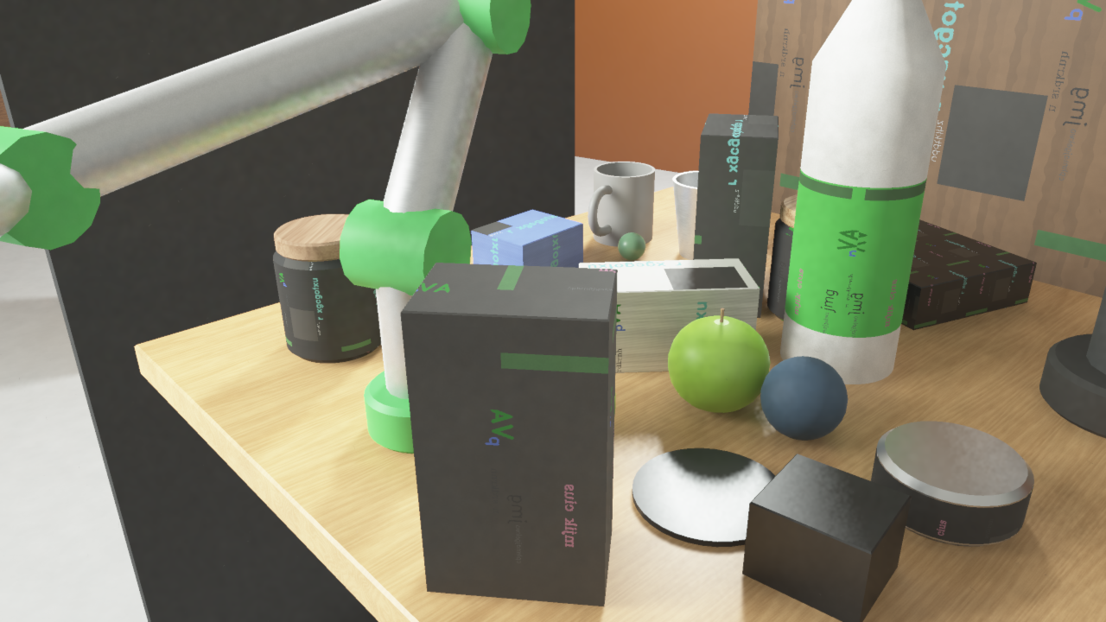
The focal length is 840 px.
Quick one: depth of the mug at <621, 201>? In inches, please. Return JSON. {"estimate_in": 35.8}
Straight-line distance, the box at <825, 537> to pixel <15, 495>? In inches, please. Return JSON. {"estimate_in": 67.4}
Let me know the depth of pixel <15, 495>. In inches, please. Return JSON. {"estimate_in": 64.3}
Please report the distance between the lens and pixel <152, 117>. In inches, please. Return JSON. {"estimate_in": 17.4}
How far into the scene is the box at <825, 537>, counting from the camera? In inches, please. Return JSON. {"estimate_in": 16.3}
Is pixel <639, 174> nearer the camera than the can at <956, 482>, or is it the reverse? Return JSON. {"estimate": "can at <956, 482>"}
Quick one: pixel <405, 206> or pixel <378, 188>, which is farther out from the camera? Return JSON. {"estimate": "pixel <378, 188>"}
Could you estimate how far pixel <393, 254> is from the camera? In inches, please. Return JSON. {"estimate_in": 20.2}
